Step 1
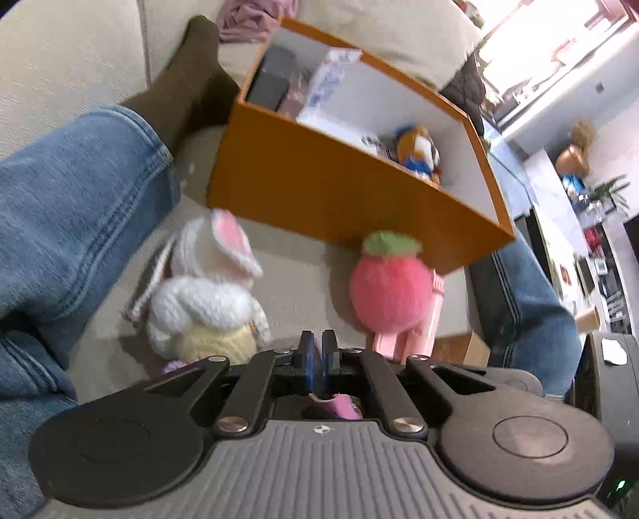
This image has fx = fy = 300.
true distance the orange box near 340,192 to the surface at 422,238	100 mm
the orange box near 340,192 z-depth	220 mm
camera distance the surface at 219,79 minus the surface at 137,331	87 mm
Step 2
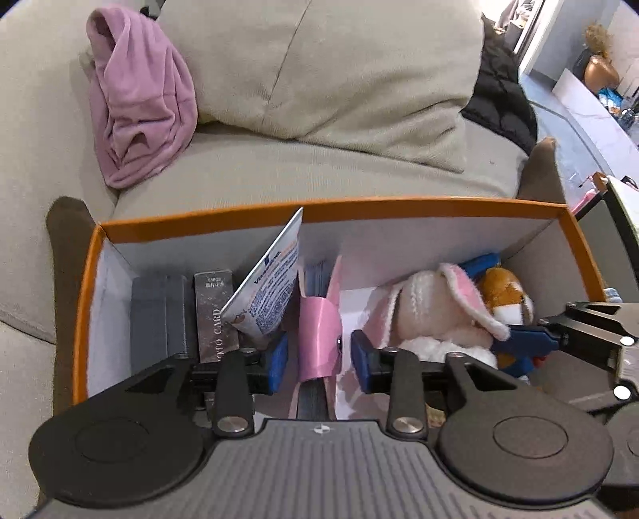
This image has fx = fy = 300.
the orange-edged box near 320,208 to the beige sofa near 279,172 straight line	166 mm
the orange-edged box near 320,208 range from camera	125 mm
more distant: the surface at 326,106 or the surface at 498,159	the surface at 498,159
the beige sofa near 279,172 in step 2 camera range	272 mm
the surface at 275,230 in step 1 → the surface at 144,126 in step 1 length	149 mm
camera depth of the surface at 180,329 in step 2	134 mm
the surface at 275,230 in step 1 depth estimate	271 mm
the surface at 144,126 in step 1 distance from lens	172 mm
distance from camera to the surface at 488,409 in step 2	58 mm
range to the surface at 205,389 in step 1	75 mm
